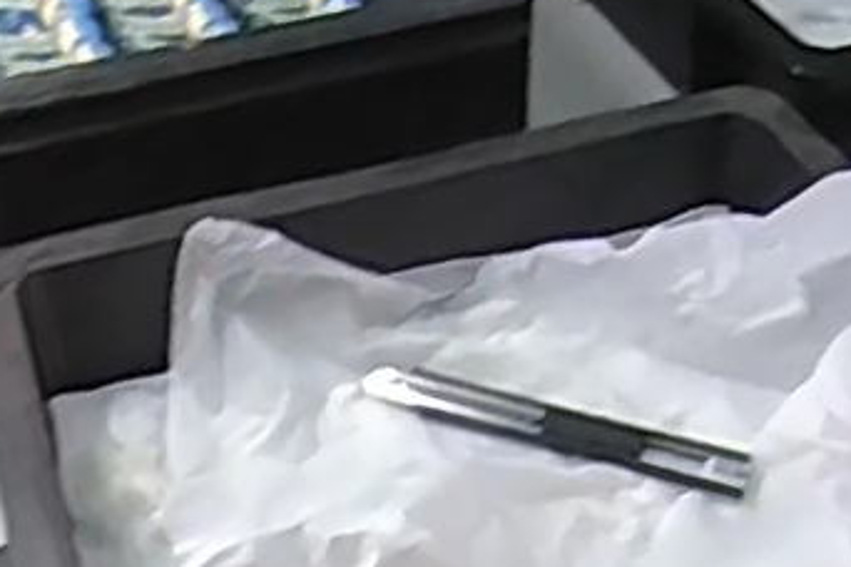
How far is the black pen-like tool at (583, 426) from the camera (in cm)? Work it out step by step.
Opposite edges: (363, 381), (755, 480)
Real span across the view ≈ 14.1 cm
Span in the image = √((755 − 363)² + (480 − 381)²) = 404 px
Focal length ≈ 1490 px
Distance from the camera = focal length × real span ÷ span in the image = 1490 × 14.1 ÷ 404 = 52.0 cm
